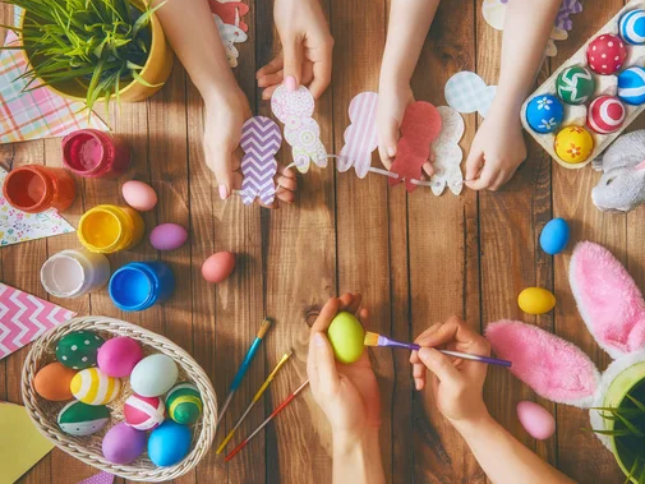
Input: How about the white paint cup at pixel [74, 273], does it exceed 0.11 m across? (yes/no)
Output: no
Input: What would you say the width of the blue paint cup at pixel [141, 285] is? In m, please. Answer in a sentence.
Output: It's about 0.053 m across.
Input: Before the grasp: does the wicker basket fit within a 0.1 m grip aperture? (yes/no)
Output: no
Input: Between the purple paintbrush and the blue paint cup at pixel [141, 285], which object is physically bigger? Answer in a sentence.
Output: The purple paintbrush is the bigger object.
Input: Estimate the actual length of the pink striped paper at pixel [360, 134]. In m, please. Tell me briefly.
Output: Best guess, 0.095 m.
Input: Whats the length of the white paint cup at pixel [74, 273]
In m, please. Tell me briefly.
Output: Roughly 0.078 m at its longest.
